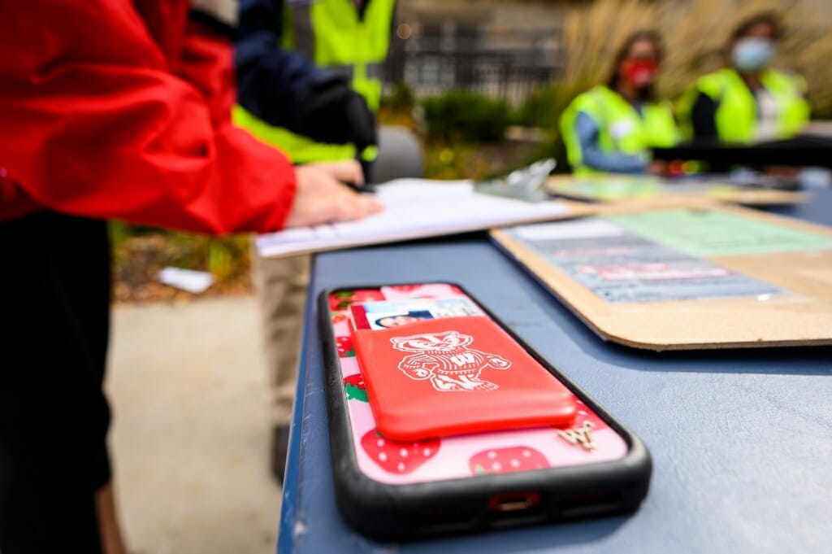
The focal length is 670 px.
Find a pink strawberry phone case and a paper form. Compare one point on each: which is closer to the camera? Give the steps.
Pink strawberry phone case: pixel (471, 458), depth ≈ 20.9 cm
Paper form: pixel (414, 216), depth ≈ 49.8 cm
Compare the depths: 20.9 < 49.8
Closer to the camera: pink strawberry phone case
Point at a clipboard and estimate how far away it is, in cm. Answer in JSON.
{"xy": [665, 192], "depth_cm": 71.3}
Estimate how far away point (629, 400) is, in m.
0.26
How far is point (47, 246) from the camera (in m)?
0.48
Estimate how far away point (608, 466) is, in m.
0.20
